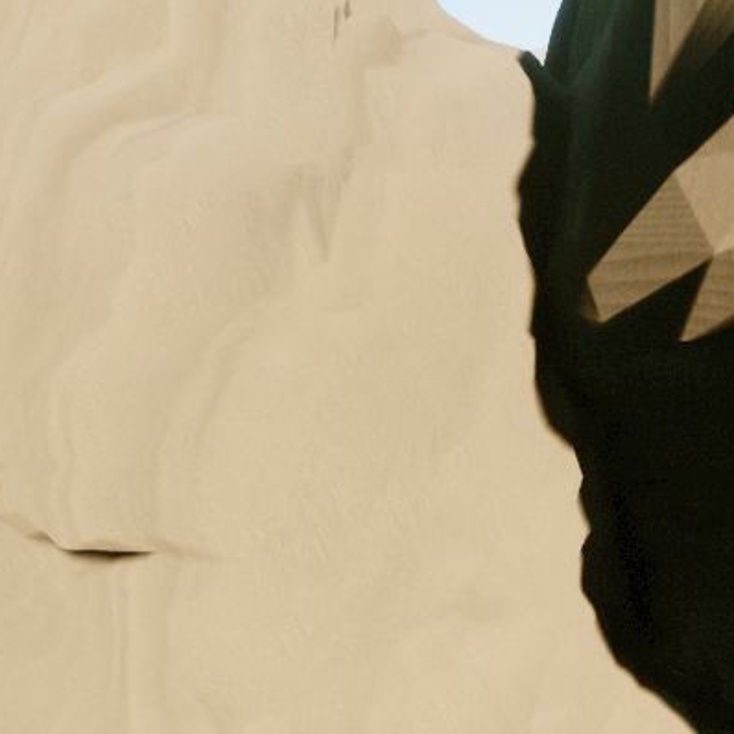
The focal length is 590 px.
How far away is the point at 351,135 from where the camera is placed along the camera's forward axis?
22.0 feet

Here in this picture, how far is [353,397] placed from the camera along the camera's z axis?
560cm

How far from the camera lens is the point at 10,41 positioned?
25.8ft

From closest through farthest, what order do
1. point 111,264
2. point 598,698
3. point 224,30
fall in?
1. point 111,264
2. point 224,30
3. point 598,698

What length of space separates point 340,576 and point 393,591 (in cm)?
54

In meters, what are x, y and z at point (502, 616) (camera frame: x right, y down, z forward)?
(1.40, 2.58, 5.82)

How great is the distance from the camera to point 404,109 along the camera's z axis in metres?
6.73

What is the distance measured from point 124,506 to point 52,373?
1521mm

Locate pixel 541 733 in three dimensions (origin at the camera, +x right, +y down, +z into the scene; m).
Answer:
(2.02, 4.23, 6.40)

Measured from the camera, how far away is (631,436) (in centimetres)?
726

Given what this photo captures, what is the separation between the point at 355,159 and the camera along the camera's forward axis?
655 centimetres

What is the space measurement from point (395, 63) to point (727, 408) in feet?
16.7

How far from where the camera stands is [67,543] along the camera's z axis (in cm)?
621

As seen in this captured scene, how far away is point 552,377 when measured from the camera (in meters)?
6.68

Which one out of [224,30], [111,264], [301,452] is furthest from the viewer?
[224,30]

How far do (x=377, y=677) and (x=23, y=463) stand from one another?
4.30 meters

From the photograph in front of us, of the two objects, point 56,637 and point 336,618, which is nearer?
point 336,618

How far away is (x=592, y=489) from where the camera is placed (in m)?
7.13

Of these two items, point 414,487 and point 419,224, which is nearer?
point 414,487

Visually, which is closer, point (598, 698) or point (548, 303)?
point (548, 303)

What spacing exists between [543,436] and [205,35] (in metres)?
5.84

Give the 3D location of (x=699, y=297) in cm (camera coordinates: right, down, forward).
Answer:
(242, -49, 418)

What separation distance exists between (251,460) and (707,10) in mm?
4792
